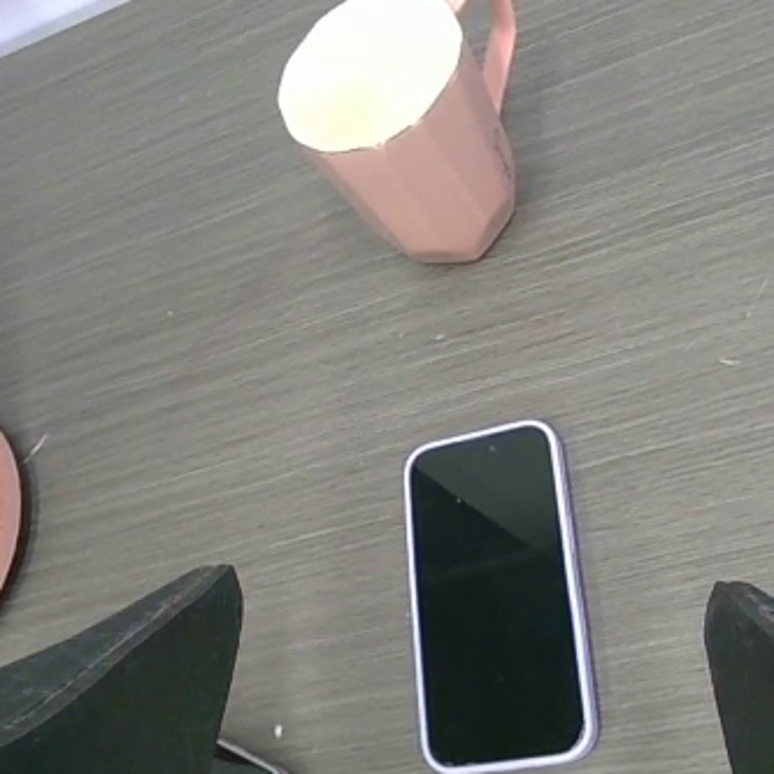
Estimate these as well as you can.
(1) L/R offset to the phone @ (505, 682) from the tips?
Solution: Right by 1.1 centimeters.
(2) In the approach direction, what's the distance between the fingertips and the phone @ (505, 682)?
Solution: Around 10.3 centimeters.
